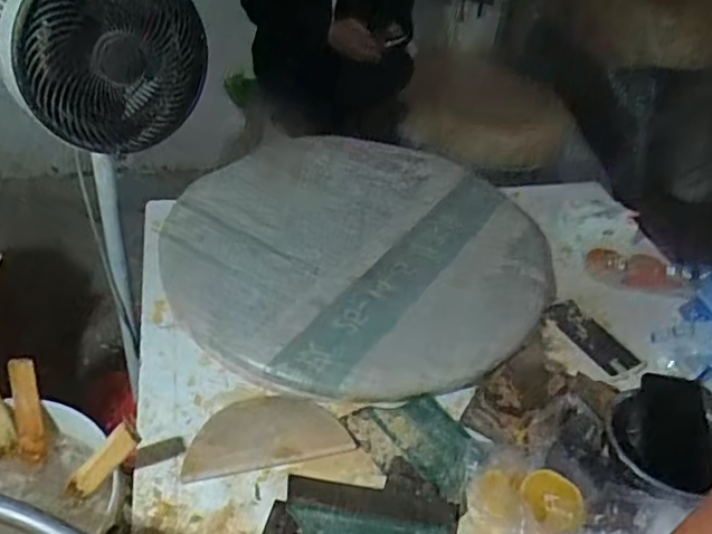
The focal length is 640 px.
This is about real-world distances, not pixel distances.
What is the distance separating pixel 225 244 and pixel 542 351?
21.25 inches

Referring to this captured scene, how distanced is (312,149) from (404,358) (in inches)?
20.26

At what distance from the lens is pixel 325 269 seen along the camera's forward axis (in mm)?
1049

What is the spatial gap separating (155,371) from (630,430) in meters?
0.650

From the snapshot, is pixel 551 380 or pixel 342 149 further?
pixel 342 149

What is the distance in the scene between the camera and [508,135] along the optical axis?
78.13 inches

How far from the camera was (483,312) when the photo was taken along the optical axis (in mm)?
1026

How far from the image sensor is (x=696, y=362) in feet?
3.073

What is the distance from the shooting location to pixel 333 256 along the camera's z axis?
1.073 metres

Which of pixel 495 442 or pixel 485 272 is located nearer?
pixel 495 442

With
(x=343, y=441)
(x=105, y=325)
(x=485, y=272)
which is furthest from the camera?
(x=105, y=325)

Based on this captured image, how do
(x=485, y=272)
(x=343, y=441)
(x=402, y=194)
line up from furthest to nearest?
(x=402, y=194)
(x=485, y=272)
(x=343, y=441)

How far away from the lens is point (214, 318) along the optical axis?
942 millimetres

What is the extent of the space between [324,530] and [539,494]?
252mm

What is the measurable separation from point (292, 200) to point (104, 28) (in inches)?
16.64

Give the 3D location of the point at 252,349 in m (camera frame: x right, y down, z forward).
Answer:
(-0.147, 0.116, 0.906)

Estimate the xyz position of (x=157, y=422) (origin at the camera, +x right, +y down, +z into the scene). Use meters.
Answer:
(-0.257, 0.201, 0.825)

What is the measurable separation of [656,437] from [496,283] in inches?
13.53

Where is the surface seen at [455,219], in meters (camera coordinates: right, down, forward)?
(0.182, -0.087, 1.170)

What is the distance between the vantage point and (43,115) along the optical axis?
0.939 m

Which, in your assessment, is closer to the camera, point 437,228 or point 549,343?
point 549,343

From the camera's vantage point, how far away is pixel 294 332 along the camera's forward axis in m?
0.932

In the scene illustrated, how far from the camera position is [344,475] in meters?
0.788
